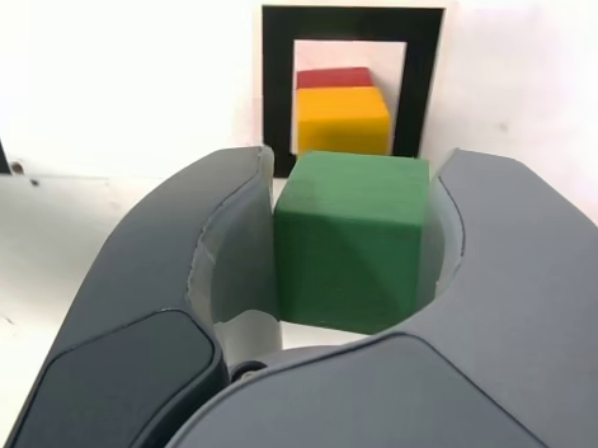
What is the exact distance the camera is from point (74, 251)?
1.161ft

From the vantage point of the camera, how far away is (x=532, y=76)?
28.3cm

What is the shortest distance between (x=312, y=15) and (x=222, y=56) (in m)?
0.06

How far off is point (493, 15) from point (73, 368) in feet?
0.90

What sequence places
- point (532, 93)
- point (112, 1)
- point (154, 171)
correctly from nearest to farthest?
point (112, 1) → point (532, 93) → point (154, 171)

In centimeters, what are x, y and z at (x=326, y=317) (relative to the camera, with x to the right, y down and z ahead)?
(0.7, 2.5, 13.4)

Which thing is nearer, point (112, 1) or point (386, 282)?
point (386, 282)

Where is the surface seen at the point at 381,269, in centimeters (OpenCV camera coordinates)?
(2.0, 1.1, 12.5)

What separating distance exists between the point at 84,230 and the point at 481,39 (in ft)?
0.93

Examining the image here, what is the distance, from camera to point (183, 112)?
0.29 metres

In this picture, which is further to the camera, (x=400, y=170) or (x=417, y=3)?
(x=417, y=3)

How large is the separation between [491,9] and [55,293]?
14.04 inches

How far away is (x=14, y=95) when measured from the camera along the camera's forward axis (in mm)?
287

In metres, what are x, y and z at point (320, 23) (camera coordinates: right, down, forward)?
(0.012, -0.109, 0.265)

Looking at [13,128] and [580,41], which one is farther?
[13,128]

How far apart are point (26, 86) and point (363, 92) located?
201mm

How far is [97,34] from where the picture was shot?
10.53 inches

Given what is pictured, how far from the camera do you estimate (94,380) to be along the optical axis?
0.07m

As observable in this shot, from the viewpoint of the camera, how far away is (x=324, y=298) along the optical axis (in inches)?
5.17

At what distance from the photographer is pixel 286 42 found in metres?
0.27

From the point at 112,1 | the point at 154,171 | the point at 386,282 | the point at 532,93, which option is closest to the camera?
the point at 386,282

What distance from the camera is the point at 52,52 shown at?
0.895ft

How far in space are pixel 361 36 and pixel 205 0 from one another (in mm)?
87
